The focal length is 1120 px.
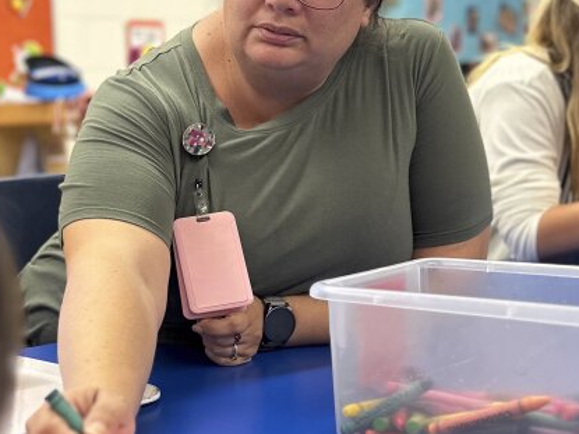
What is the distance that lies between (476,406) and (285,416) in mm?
218

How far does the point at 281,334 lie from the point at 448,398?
0.43m

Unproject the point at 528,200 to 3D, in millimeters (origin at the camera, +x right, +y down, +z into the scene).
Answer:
(429, -28, 2130)

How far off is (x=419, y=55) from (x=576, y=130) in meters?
0.80

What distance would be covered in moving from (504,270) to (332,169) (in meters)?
0.35

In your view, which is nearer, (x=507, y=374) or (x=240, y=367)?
(x=507, y=374)

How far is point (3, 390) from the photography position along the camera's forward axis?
49 cm

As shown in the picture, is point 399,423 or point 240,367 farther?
point 240,367

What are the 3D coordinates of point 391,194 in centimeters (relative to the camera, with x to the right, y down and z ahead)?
(13, -3, 150)

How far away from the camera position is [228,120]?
146 centimetres

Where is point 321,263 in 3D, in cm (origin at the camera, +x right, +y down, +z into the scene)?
(4, 6, 147)

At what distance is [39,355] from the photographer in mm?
1296

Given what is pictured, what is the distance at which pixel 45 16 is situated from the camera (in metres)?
3.92

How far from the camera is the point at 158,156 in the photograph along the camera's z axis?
4.45 feet

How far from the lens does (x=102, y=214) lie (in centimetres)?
123

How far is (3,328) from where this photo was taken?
0.49 meters

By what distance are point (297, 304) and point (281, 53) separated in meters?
0.31

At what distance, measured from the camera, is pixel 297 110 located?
1.48 m

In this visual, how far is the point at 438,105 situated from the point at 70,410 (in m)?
0.87

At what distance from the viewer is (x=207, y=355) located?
4.28ft

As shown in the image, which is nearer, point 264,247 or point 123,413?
point 123,413
